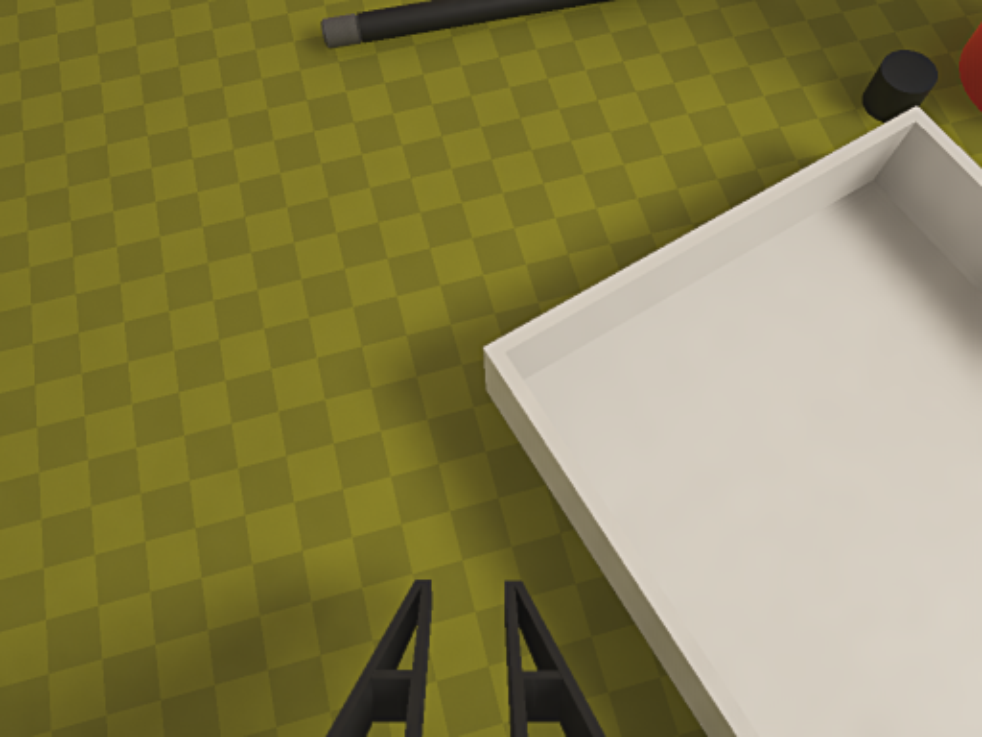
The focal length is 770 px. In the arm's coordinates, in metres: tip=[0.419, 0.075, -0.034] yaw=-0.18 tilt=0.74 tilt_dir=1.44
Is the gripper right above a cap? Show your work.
Cap: pixel (898, 85)
Where the gripper would land, going straight down: (474, 607)
Error right in the picture: about 0.129 m
Error up in the picture: about 0.151 m
Picture right, in the arm's axes = (cos(yaw), sin(yaw)) = (cos(-0.18), sin(-0.18)) = (0.984, -0.179)
Picture up, in the arm's axes = (-sin(yaw), cos(yaw)) = (0.179, 0.984)
Move = error right * picture right + error up * picture up = 0.129 * (0.984, -0.179) + 0.151 * (0.179, 0.984) = (0.154, 0.125) m
Target = tip + move = (0.419, 0.075) + (0.154, 0.125) = (0.573, 0.200) m
Length of the move = sqrt(0.154^2 + 0.125^2) = 0.198 m
Lined up (within 0.02 m)? 0.198 >= 0.02, so no
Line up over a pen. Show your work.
Pen: pixel (430, 18)
Where the gripper would land, going straight down: (474, 607)
Error right in the picture: about -0.016 m
Error up in the picture: about 0.187 m
Picture right, in the arm's axes = (cos(yaw), sin(yaw)) = (cos(-0.18), sin(-0.18)) = (0.984, -0.179)
Picture up, in the arm's axes = (-sin(yaw), cos(yaw)) = (0.179, 0.984)
Move = error right * picture right + error up * picture up = -0.016 * (0.984, -0.179) + 0.187 * (0.179, 0.984) = (0.018, 0.187) m
Target = tip + move = (0.419, 0.075) + (0.018, 0.187) = (0.437, 0.262) m
Length of the move = sqrt(0.018^2 + 0.187^2) = 0.188 m
Lined up to begin with (within 0.02 m)? 0.188 >= 0.02, so no
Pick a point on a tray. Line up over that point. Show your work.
Tray: pixel (787, 444)
Where the gripper would land, going straight down: (474, 607)
Error right in the picture: about 0.083 m
Error up in the picture: about 0.041 m
Picture right, in the arm's axes = (cos(yaw), sin(yaw)) = (cos(-0.18), sin(-0.18)) = (0.984, -0.179)
Picture up, in the arm's axes = (-sin(yaw), cos(yaw)) = (0.179, 0.984)
Move = error right * picture right + error up * picture up = 0.083 * (0.984, -0.179) + 0.041 * (0.179, 0.984) = (0.089, 0.025) m
Target = tip + move = (0.419, 0.075) + (0.089, 0.025) = (0.508, 0.100) m
Length of the move = sqrt(0.089^2 + 0.025^2) = 0.092 m
Lined up to begin with (within 0.02 m)? 0.092 >= 0.02, so no
